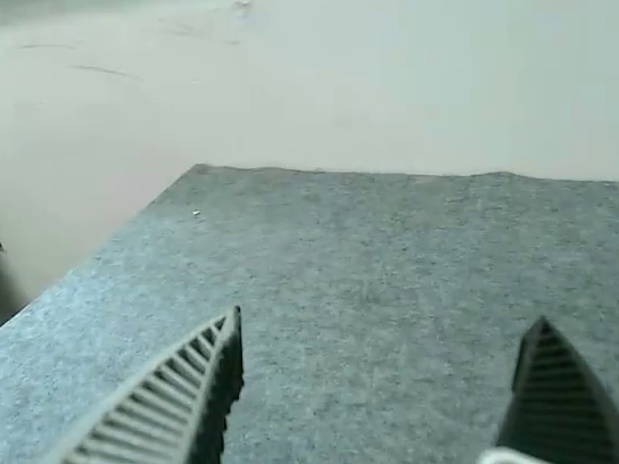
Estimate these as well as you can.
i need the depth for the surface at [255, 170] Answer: 61.6 centimeters
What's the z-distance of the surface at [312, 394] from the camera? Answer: 32.7 centimeters
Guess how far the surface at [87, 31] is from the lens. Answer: 62.5 centimeters
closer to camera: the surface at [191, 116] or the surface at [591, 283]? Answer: The surface at [591, 283]
